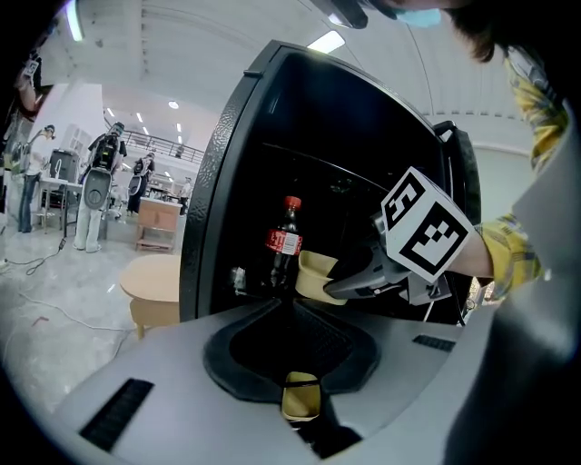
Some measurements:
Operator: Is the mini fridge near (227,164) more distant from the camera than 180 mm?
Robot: nope
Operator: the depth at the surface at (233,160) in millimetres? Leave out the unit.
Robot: 100
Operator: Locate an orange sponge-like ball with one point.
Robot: not found
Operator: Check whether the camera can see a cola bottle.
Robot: yep
